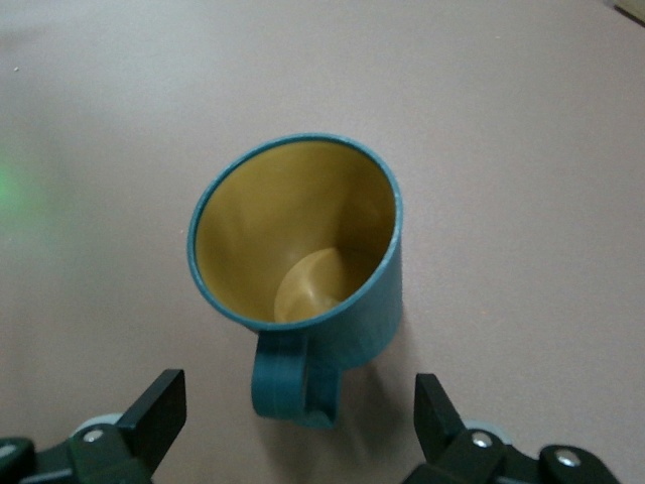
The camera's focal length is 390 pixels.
Operator: Using camera axes x right, y down, z forward, what displacement in mm would take the gripper's fingertips to the handle?
Robot: (0, -17, -39)
Operator: Please provide the camera-relative position of the cup as an (x, y, z) triple in mm, using the convention x right, y down, z forward.
Robot: (-17, -7, 218)
